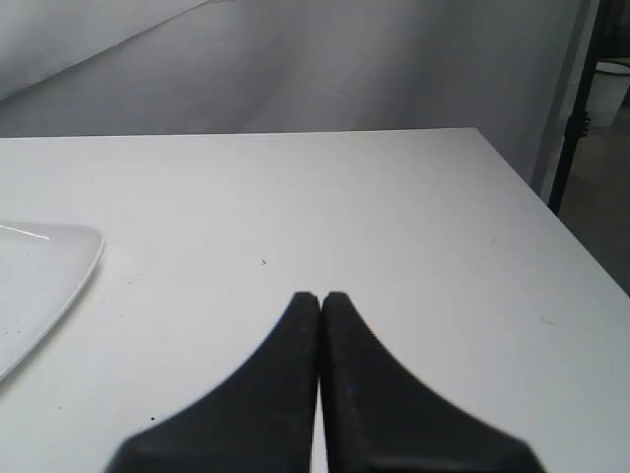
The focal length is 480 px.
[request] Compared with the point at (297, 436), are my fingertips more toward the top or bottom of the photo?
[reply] top
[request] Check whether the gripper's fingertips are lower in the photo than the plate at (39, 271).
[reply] yes
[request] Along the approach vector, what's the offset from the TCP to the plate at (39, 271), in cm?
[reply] 27.3 cm
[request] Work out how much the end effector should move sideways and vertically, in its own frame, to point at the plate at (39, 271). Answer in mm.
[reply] 229 mm left / 114 mm down
